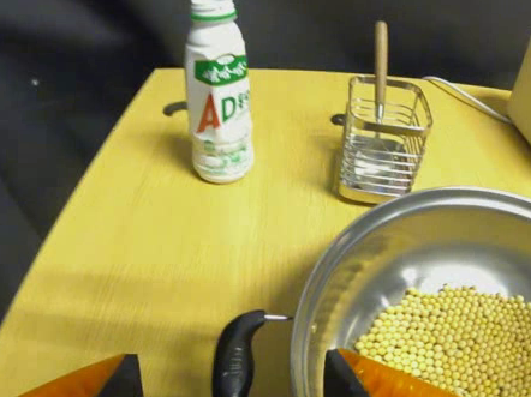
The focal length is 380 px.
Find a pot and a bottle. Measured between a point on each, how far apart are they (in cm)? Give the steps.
Pot: at (455, 235), depth ≈ 25.8 cm
Bottle: at (215, 43), depth ≈ 29.1 cm
Offset across the image ≈ 25.5 cm
Depth offset = 29.1 - 25.8 = 3.3 cm
Distance = √(offset across the image² + depth offset²) = √(25.5² + 3.3²) = 25.7 cm
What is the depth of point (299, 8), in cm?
59.1
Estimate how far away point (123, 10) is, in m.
0.57
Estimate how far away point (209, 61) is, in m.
0.29
